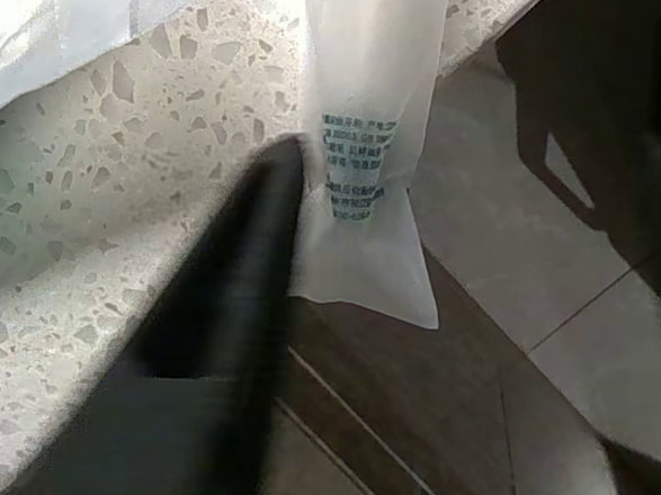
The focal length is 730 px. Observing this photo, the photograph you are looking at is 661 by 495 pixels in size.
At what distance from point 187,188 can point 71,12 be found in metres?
0.040

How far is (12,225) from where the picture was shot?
0.540 feet

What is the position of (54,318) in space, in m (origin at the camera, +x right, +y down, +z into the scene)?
(-0.059, 0.015, 0.169)

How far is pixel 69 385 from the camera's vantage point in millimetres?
173

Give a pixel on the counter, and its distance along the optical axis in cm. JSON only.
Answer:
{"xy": [30, 258], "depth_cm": 16.6}

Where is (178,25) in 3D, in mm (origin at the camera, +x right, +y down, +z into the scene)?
(-30, -44, 146)

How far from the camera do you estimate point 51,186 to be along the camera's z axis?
0.161 meters

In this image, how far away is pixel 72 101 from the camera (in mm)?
155

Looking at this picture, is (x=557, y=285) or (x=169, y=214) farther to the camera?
(x=557, y=285)

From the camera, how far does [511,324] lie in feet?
3.213

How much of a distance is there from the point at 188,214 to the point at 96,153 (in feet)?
0.074

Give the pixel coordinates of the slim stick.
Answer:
(375, 66)

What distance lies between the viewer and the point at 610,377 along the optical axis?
38.65 inches

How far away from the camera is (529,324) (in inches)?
38.10

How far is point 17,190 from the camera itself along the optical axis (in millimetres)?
162

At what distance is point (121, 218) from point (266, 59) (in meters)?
0.046
